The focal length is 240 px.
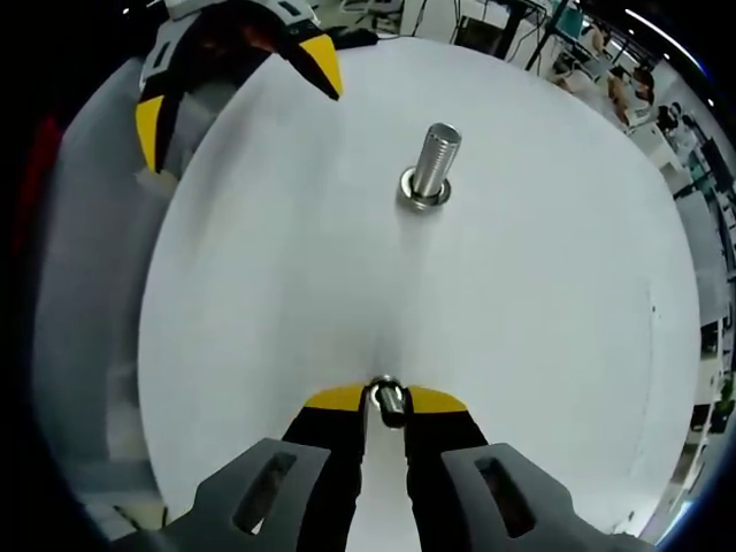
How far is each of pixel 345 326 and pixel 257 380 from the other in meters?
0.069

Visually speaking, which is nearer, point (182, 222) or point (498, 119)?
point (182, 222)

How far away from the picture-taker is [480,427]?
13.3cm

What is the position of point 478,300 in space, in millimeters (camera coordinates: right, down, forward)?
(69, 13, 156)

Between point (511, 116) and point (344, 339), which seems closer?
point (344, 339)

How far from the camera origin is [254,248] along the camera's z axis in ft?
0.512

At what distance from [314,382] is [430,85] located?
1.073ft

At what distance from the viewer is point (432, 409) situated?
82mm

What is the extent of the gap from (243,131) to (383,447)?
301 millimetres

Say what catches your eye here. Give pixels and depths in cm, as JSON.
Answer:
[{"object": "small bolt", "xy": [390, 398], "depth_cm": 11.8}]

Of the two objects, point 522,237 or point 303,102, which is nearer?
point 522,237

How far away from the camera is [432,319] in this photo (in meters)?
0.151

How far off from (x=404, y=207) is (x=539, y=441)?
214mm

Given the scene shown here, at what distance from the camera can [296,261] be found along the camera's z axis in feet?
0.510

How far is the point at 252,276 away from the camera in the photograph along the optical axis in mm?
151

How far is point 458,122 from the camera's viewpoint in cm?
20.2

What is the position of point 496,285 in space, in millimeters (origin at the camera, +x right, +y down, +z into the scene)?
(85, 3, 159)

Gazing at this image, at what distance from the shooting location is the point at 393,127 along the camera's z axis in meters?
0.193
